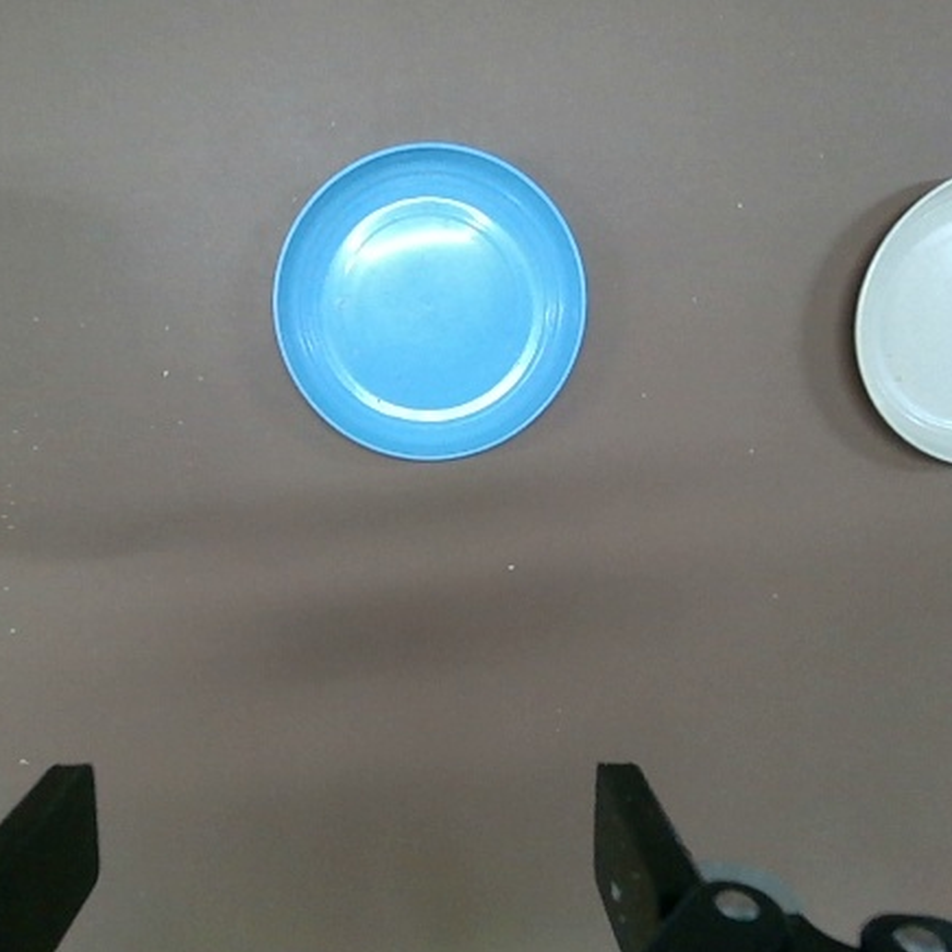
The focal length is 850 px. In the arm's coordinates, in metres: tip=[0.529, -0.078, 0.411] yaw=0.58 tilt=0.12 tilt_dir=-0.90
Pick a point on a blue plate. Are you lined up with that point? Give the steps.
Blue plate: pixel (431, 271)
Going straight down, the gripper lands at: (379, 426)
Error right in the picture ≈ 0.036 m
Error up in the picture ≈ 0.101 m
Picture right, in the arm's axes = (cos(yaw), sin(yaw)) = (cos(0.58), sin(0.58)) = (0.836, 0.548)
Picture up, in the arm's axes = (-sin(yaw), cos(yaw)) = (-0.548, 0.836)
Move = error right × picture right + error up × picture up = 0.036 × (0.836, 0.548) + 0.101 × (-0.548, 0.836) = (-0.025, 0.104) m
Target = tip + move = (0.529, -0.078) + (-0.025, 0.104) = (0.504, 0.026) m
Length of the move = √((-0.025)² + 0.104²) = 0.107 m
Lined up (within 0.02 m)? 0.107 ≥ 0.02, so no
